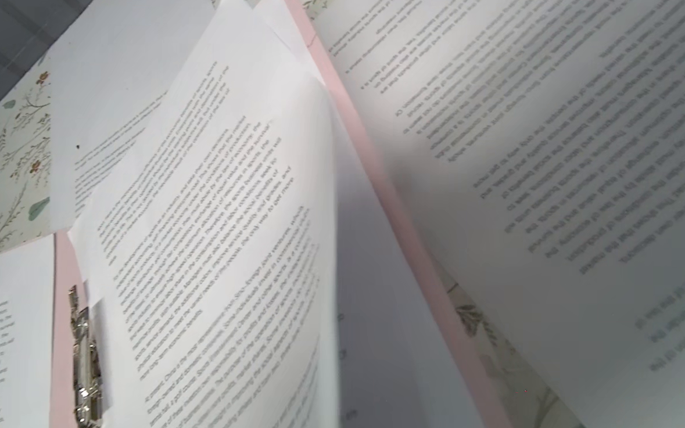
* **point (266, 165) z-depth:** 22 cm
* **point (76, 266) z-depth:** 28 cm
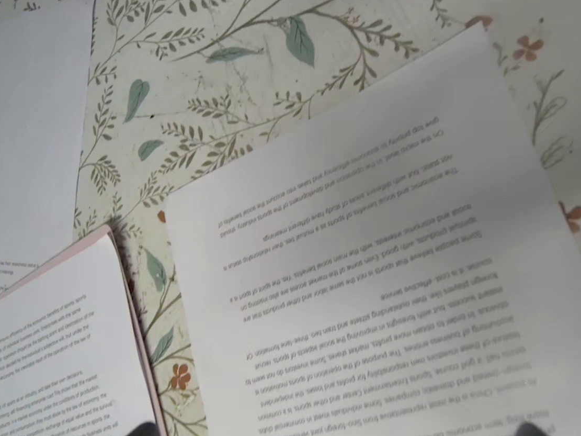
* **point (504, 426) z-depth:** 14 cm
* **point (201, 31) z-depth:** 25 cm
